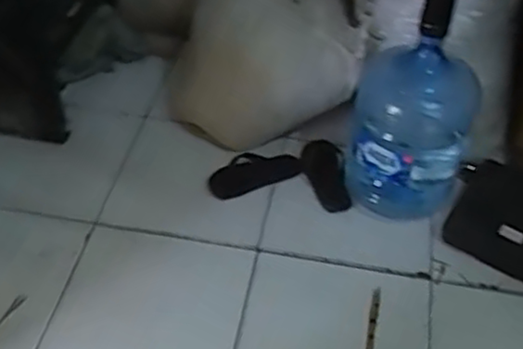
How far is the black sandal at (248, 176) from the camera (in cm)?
173.2
